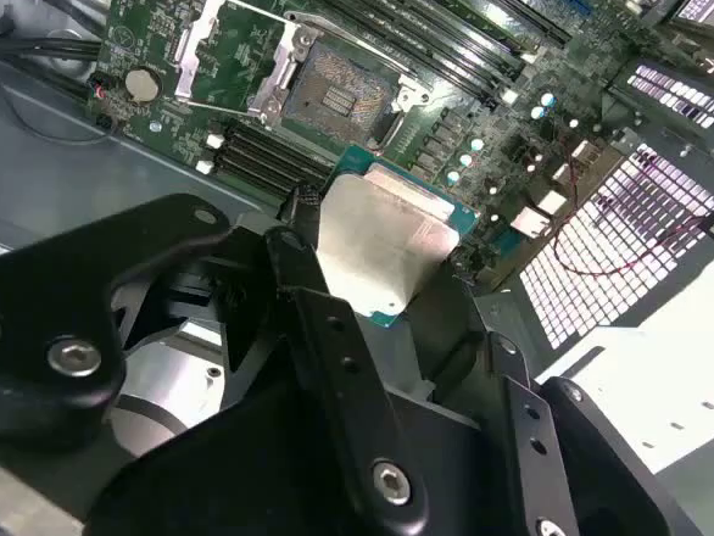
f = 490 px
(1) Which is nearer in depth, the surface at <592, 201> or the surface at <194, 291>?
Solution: the surface at <194, 291>
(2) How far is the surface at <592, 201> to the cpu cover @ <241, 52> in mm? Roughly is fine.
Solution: 235 millimetres
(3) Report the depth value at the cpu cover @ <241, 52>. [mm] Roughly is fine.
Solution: 292 millimetres
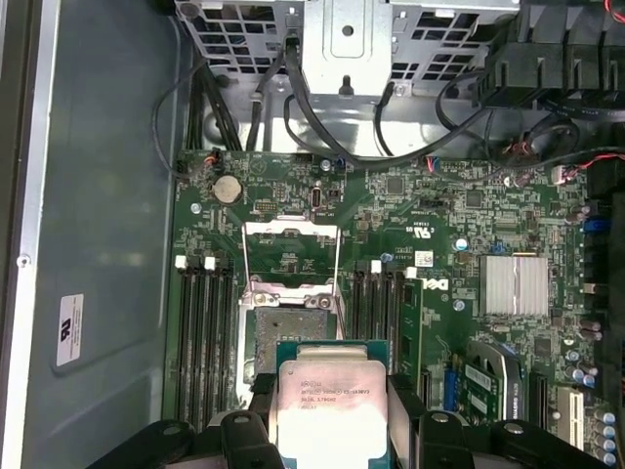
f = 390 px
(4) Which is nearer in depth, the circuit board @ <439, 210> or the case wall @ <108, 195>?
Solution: the case wall
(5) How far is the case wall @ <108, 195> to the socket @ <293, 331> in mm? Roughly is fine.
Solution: 149 millimetres
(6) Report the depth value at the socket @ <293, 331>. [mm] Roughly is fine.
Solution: 277 millimetres
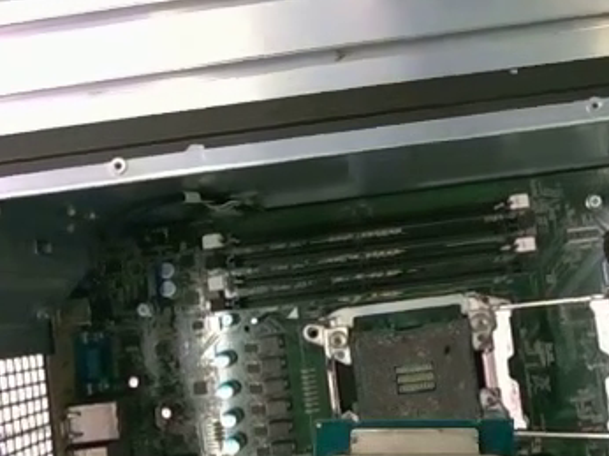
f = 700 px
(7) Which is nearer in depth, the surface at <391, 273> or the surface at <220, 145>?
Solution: the surface at <220, 145>
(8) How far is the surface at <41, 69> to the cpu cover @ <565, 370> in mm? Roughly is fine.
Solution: 320 millimetres
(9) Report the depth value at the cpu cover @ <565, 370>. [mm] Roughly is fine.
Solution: 328 millimetres
